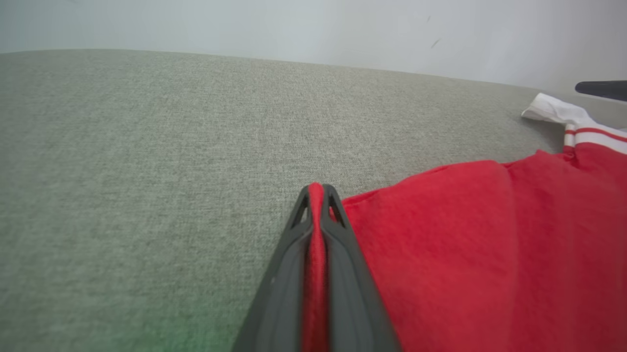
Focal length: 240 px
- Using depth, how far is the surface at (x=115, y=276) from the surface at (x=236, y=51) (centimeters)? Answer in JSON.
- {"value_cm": 36.0}
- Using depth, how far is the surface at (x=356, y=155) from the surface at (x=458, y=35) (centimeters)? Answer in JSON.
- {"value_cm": 41.6}
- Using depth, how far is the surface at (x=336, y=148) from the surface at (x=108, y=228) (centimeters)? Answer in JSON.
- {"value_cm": 10.8}
